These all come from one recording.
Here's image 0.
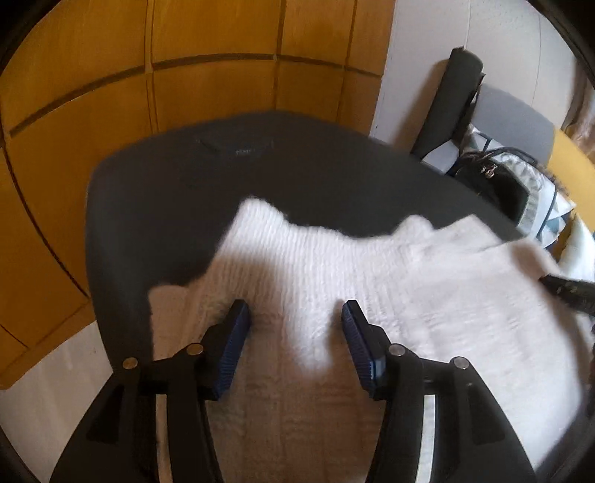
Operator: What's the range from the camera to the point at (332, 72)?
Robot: roughly 70.3 centimeters
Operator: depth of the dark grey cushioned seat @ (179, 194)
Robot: roughly 24.1 centimeters
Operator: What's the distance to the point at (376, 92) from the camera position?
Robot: roughly 99.6 centimeters
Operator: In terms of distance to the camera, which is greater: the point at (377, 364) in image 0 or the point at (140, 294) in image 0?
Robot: the point at (140, 294) in image 0
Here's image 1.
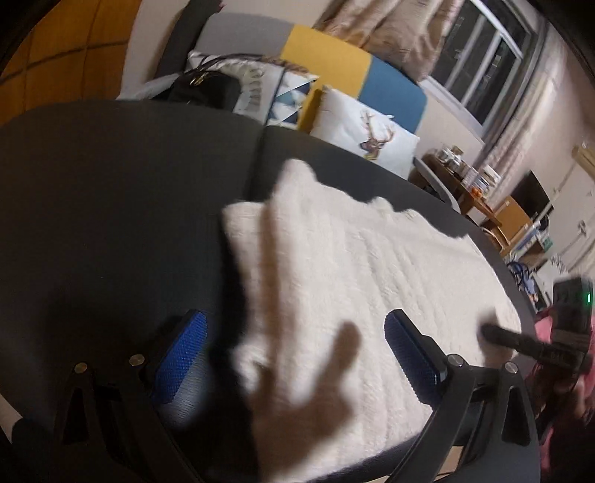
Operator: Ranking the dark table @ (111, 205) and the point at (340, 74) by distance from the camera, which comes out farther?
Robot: the point at (340, 74)
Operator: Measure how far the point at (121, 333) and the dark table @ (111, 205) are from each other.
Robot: roughly 13.4 centimeters
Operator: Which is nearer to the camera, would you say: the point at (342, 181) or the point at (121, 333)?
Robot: the point at (121, 333)
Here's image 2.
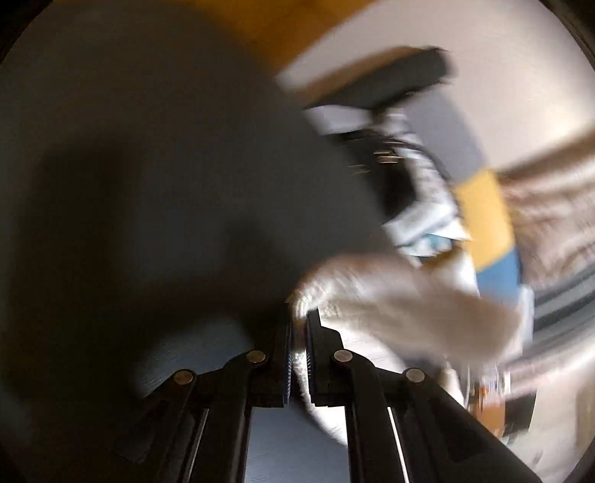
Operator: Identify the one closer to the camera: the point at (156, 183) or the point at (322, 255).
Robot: the point at (156, 183)
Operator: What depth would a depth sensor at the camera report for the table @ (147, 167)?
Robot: roughly 15.4 centimeters
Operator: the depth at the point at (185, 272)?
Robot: roughly 14.9 centimeters
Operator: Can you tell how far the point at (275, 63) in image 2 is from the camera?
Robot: roughly 97.0 centimeters
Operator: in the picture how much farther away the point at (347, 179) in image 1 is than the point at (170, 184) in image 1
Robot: roughly 15.8 centimeters
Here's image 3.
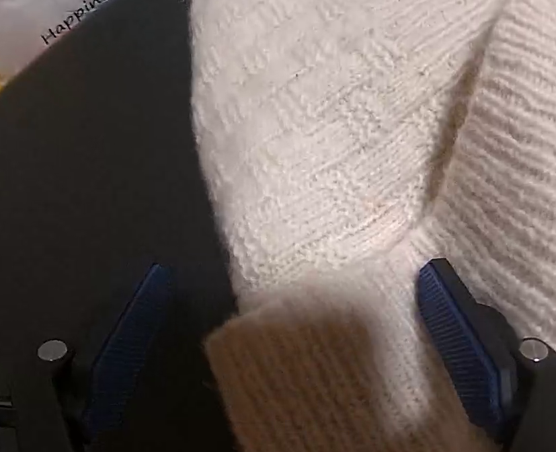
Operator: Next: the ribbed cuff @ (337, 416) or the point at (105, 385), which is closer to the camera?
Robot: the point at (105, 385)
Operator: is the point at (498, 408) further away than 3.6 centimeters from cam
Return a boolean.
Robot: true
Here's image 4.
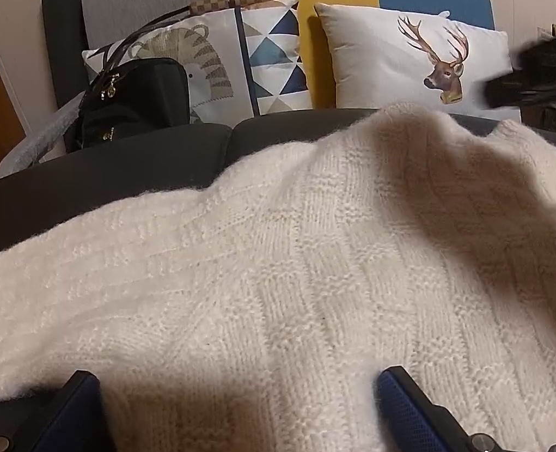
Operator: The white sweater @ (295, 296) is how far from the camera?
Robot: roughly 13.4 centimeters
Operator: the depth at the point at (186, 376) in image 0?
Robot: roughly 6.2 centimeters
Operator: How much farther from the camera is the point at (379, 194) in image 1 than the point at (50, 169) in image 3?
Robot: 15.9 centimeters
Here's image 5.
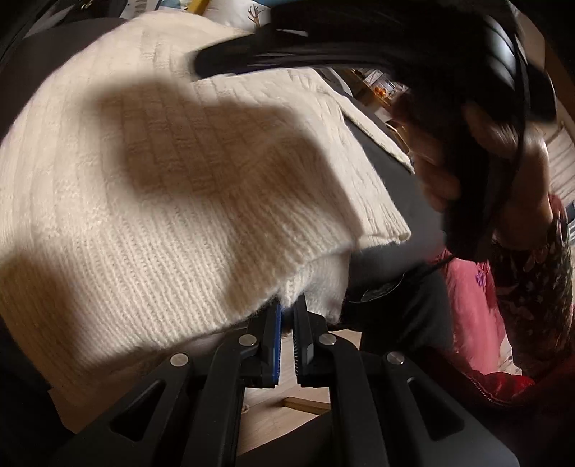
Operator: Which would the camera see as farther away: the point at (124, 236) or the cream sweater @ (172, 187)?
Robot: the cream sweater @ (172, 187)
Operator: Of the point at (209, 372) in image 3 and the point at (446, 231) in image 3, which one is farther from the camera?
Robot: the point at (209, 372) in image 3
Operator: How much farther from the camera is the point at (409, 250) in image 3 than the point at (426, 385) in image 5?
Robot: 6.4 centimeters
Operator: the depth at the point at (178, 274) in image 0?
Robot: roughly 16.2 centimeters
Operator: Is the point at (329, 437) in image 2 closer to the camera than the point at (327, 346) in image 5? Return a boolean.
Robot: false
